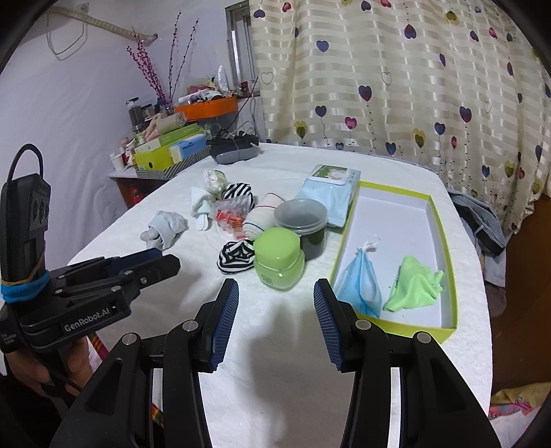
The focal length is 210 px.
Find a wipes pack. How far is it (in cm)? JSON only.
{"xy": [330, 192], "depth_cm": 30.5}
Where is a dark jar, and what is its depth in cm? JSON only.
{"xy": [302, 227], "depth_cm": 24.8}
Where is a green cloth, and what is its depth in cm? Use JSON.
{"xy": [413, 289], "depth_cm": 19.2}
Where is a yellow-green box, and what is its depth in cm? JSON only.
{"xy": [410, 232], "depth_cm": 29.7}
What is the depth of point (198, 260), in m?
0.303
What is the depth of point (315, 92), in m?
0.655
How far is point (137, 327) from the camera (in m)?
0.211
